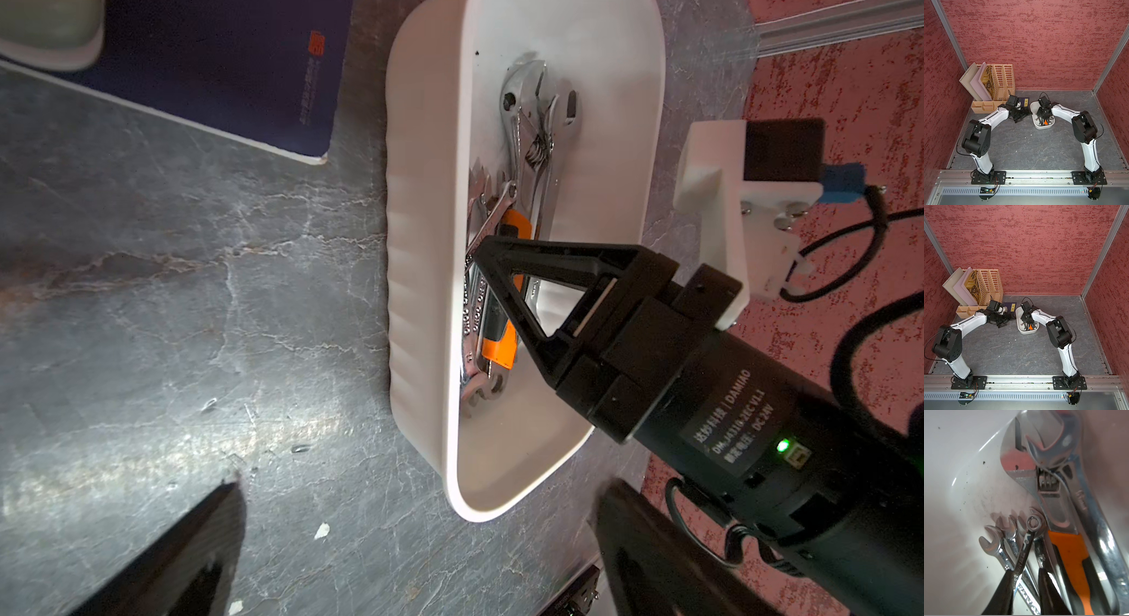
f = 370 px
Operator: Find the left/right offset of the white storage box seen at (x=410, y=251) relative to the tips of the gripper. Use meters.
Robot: 0.004 to the left
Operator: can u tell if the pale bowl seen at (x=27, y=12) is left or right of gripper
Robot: left
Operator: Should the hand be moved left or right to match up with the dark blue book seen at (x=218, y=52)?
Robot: left
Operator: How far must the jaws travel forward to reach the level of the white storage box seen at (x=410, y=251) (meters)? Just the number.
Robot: 0.090
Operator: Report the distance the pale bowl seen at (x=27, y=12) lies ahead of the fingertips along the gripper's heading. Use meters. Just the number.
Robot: 0.024
